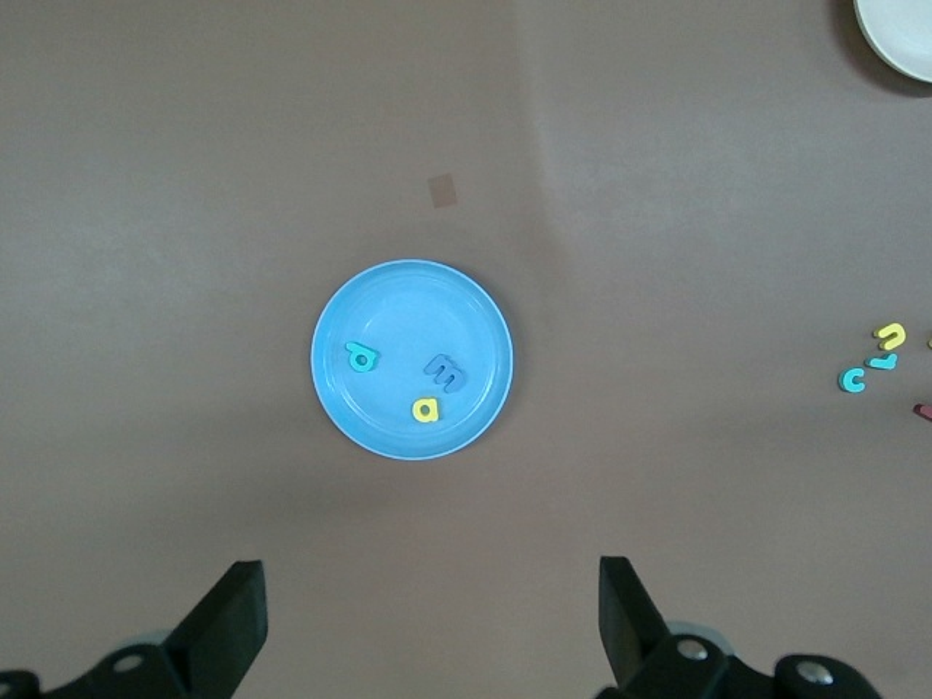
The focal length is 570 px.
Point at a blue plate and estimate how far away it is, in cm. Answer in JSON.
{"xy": [412, 357], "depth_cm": 57.3}
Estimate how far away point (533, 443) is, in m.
0.587
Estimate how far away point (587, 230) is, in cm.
55.9
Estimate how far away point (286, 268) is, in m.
0.567
